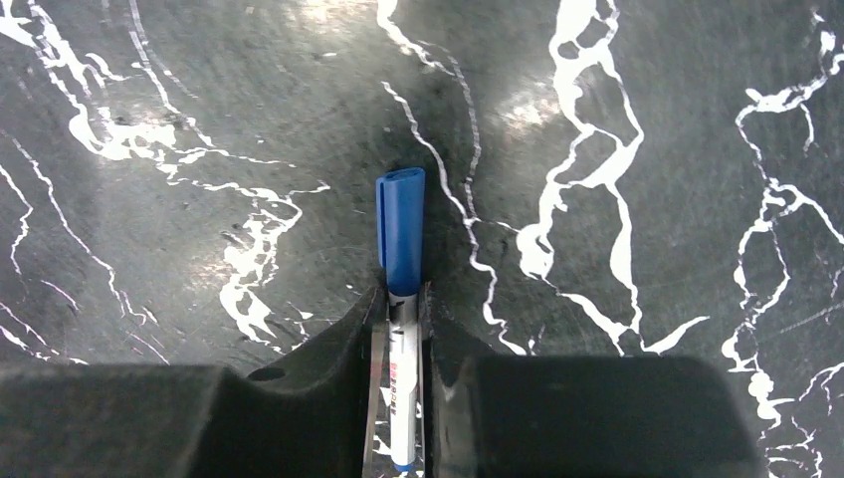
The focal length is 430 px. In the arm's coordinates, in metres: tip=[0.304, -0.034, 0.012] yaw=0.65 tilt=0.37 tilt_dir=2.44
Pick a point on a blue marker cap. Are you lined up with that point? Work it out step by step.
Blue marker cap: at (399, 186)
Spot straight below the gripper: (400, 294)
Offset right in the image ≈ 0.001 m
Offset up in the image ≈ 0.043 m
Image right, in the arm's axes = (cos(yaw), sin(yaw)) = (cos(0.65), sin(0.65)) = (0.796, 0.605)
Image up, in the arm's axes = (-sin(yaw), cos(yaw)) = (-0.605, 0.796)
Move = offset right * image right + offset up * image up = 0.001 * (0.796, 0.605) + 0.043 * (-0.605, 0.796) = (-0.025, 0.035) m
New position = tip + move = (0.304, -0.034) + (-0.025, 0.035) = (0.279, 0.001) m
Distance to move = sqrt((-0.025)^2 + 0.035^2) = 0.043 m
Lined up (within 0.02 m)? 0.043 >= 0.02, so no
